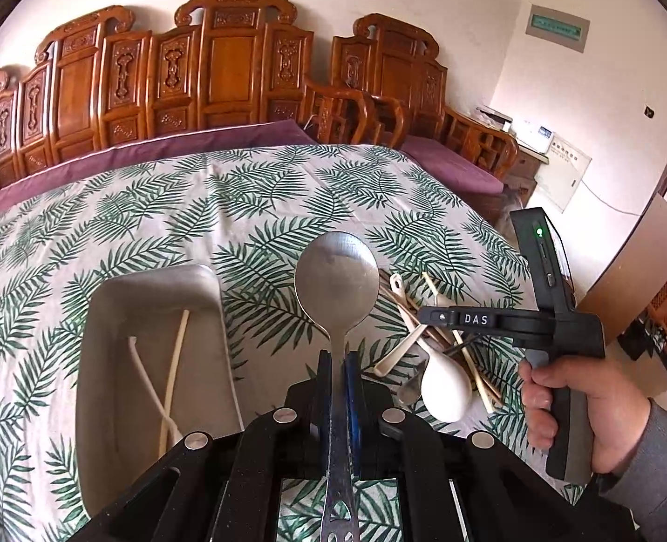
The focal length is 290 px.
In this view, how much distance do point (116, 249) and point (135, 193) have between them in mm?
156

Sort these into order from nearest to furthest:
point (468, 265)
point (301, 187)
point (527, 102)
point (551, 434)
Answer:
1. point (551, 434)
2. point (468, 265)
3. point (301, 187)
4. point (527, 102)

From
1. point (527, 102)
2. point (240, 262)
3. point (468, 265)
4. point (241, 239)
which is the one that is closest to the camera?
point (240, 262)

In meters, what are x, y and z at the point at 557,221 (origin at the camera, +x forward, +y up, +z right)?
(1.351, 0.332, 1.375)

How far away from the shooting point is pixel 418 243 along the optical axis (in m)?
0.410

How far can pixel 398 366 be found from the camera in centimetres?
25.3

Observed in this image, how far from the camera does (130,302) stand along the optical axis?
0.714 ft

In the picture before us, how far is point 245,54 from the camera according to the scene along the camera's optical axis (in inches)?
35.38

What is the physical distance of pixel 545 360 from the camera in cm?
15.6

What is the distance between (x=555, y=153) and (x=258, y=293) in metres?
1.875

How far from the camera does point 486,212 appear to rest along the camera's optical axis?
1.161m

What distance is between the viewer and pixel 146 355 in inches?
8.22

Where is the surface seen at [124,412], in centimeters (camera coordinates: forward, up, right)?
(16.6, -11.2, -17.2)

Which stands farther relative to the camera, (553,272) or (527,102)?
(527,102)

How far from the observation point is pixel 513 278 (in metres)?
0.399

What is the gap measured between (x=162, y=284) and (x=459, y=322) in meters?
0.250

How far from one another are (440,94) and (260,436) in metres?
1.757

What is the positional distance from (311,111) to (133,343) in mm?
1131

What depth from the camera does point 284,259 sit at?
13.08 inches

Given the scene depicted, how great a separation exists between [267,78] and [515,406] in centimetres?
131.6

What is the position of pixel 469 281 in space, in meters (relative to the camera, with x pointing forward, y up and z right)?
(0.367, -0.013, 0.189)

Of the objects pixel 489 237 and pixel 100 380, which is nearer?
pixel 100 380
